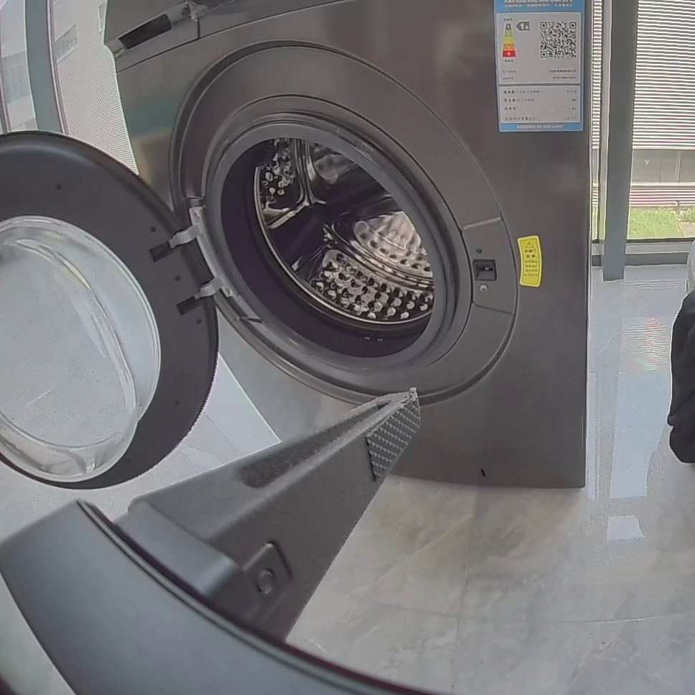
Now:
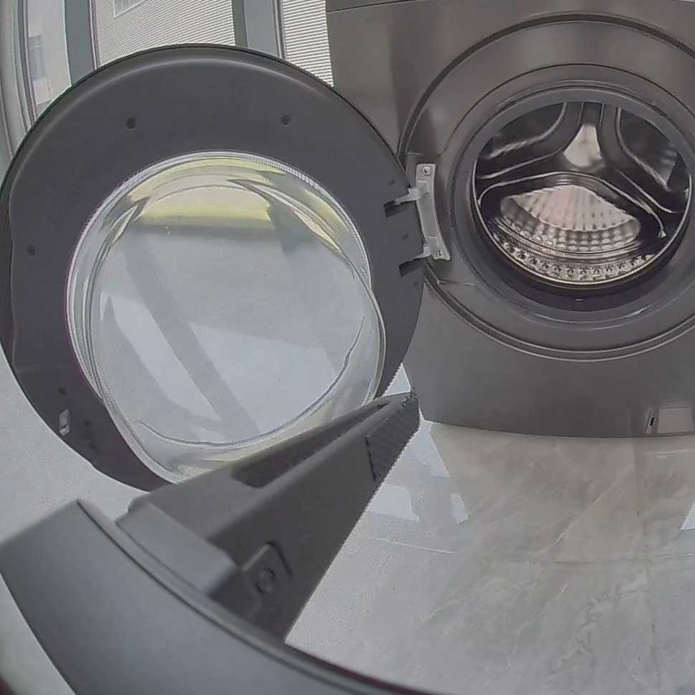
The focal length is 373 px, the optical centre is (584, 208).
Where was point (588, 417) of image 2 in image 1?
[417, 460]
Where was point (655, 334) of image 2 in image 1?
[441, 387]
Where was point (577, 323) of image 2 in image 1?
[358, 368]
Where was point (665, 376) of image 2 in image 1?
[473, 431]
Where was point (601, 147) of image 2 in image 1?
hidden
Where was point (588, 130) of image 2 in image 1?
hidden
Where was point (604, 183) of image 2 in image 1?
hidden
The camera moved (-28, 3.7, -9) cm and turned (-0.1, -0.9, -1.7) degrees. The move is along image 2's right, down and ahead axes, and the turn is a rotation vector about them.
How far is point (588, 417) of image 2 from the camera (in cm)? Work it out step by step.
Match in image 1: (417, 460)
Lens distortion: too large to triangulate
Depth ~ 59.4 cm
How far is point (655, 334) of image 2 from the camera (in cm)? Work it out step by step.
Match in image 1: (441, 387)
Lens distortion: too large to triangulate
Depth ~ 51.5 cm
